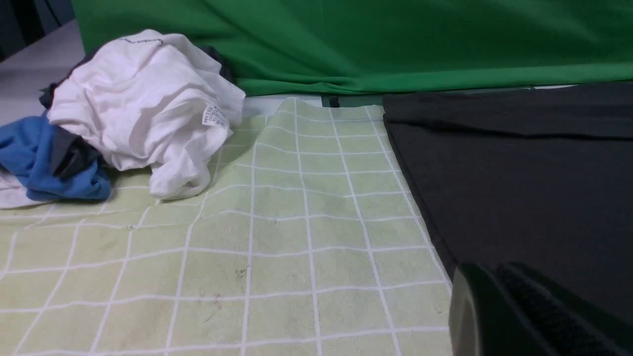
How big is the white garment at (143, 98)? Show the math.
Real size ≈ 16.7 cm
Edges: (90, 60), (216, 150)
Size in the image = √((216 - 90)² + (150 - 60)²) = 155 px
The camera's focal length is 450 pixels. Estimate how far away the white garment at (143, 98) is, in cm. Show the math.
Distance = focal length · real size / size in the image = 450 · 16.7 / 155 = 48.5 cm
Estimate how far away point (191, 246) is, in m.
0.353
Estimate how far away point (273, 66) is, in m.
0.634
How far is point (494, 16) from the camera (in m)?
0.605
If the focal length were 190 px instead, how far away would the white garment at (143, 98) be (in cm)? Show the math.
Distance = focal length · real size / size in the image = 190 · 16.7 / 155 = 20.5 cm
